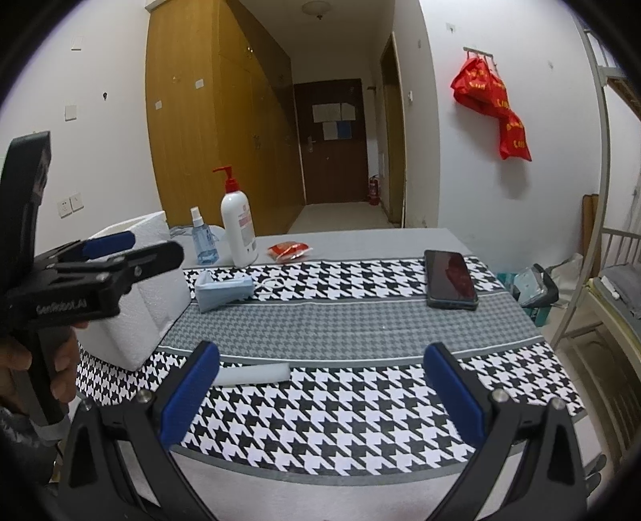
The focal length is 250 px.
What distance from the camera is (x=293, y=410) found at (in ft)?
0.66

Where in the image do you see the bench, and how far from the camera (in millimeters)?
(360, 320), 308 millimeters

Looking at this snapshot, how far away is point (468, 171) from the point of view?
1102 millimetres

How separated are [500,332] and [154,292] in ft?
1.54

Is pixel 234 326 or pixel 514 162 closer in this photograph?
pixel 234 326

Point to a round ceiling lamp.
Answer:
[316,7]

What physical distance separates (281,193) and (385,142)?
1431 millimetres

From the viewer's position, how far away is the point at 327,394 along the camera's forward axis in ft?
0.71

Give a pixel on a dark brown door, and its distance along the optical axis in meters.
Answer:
(334,146), 3.489 meters

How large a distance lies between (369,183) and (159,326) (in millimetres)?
3824

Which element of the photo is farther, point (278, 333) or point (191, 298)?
point (191, 298)

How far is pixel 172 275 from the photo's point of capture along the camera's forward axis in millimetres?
328

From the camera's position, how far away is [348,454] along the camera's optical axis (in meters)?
0.16

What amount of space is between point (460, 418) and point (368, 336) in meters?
0.21

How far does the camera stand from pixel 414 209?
5.869 ft

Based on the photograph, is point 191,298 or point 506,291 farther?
point 191,298

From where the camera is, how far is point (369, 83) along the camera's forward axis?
289.3 cm

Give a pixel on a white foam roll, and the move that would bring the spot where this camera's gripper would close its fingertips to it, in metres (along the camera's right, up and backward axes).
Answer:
[252, 374], offset (-0.073, -0.068, -0.103)

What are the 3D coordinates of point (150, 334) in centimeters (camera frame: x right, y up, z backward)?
(-23.4, -8.5, -27.0)

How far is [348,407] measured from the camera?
0.20 meters

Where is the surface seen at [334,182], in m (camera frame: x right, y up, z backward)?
(0.212, 1.456, -3.782)
